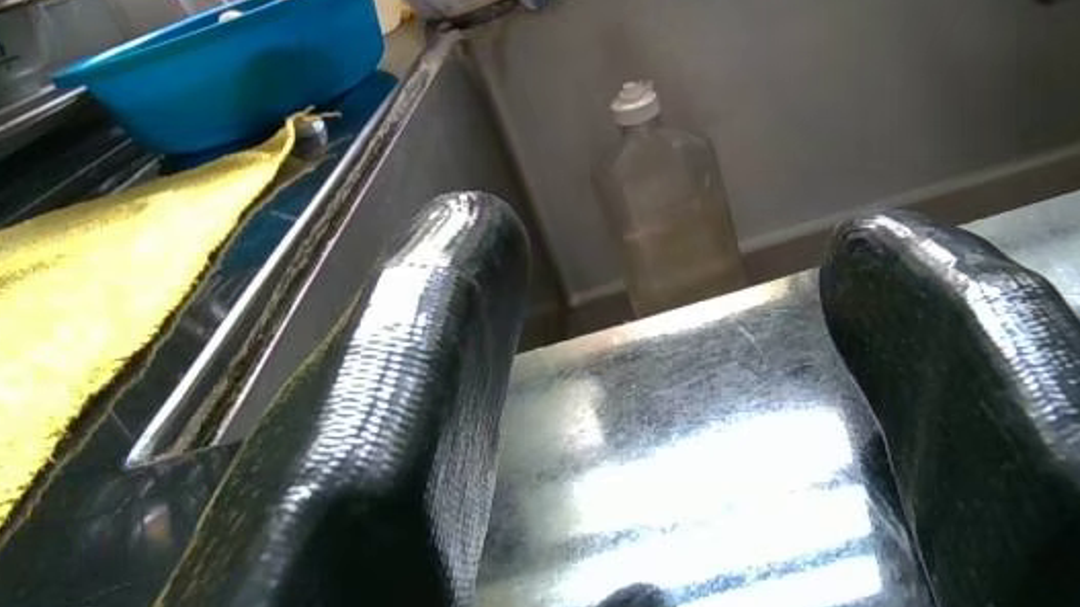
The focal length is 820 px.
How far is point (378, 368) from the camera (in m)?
0.064
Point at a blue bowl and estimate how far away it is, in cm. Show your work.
Location: (197, 85)
Edge pixels: (115, 114), (377, 26)
Apparent size = sqrt((377 - 115)^2 + (114 - 26)^2) = 276 px
Physical size: about 13.2 cm
Distance = focal length * physical size / apparent size = 820 * 13.2 / 276 = 39.2 cm
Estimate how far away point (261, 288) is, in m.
0.231
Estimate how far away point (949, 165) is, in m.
0.623
